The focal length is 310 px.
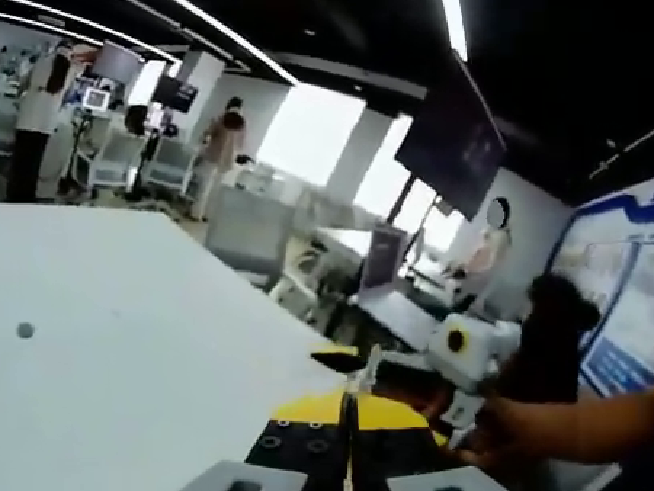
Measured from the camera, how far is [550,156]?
9.958ft

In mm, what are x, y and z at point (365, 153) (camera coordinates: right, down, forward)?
(589, -1443, 4652)

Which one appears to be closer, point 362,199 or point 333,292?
point 333,292

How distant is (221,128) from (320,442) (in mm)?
3607

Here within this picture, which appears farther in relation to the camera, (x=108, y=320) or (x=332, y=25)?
(x=332, y=25)

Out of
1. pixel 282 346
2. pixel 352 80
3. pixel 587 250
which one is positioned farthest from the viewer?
pixel 352 80

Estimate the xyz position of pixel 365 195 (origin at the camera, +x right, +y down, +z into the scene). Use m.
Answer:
(0.581, -0.761, 4.626)

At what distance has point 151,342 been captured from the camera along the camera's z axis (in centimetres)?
49.3

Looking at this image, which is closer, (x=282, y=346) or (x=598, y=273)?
(x=282, y=346)

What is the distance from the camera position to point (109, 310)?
1.632 feet

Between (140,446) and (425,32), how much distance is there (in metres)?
3.401

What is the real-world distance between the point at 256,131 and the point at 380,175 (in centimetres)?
252.2

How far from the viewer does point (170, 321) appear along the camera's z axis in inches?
22.80

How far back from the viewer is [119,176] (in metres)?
2.176

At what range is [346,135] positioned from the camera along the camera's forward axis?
477.4 cm

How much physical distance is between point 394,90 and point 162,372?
13.828ft

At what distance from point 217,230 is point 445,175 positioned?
1.063 meters

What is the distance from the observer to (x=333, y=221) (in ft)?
12.779

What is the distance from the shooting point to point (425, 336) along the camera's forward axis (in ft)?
2.873

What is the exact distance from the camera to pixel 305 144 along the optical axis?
198.24 inches

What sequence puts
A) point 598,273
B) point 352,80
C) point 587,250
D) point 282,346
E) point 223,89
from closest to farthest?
point 282,346 < point 598,273 < point 587,250 < point 352,80 < point 223,89

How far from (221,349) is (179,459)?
0.948ft

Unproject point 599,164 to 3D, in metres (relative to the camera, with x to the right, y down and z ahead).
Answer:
(3.101, -0.952, 2.412)
